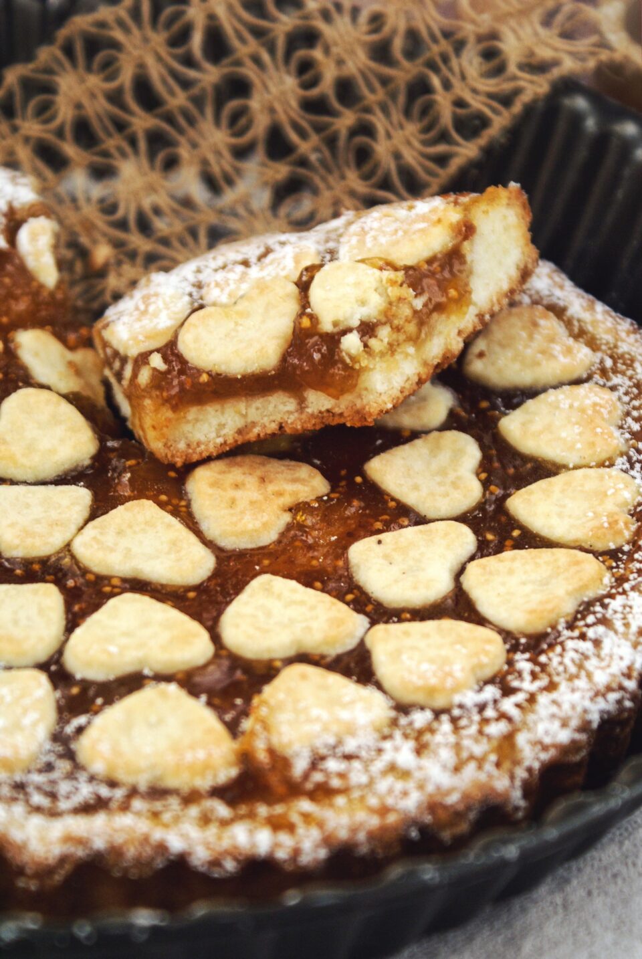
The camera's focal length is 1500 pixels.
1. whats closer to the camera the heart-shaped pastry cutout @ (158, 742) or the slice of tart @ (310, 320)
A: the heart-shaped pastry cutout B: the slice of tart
A: the heart-shaped pastry cutout
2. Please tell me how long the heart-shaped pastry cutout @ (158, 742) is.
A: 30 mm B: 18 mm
A: 30 mm
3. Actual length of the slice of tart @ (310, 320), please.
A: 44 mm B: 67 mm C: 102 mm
C: 102 mm
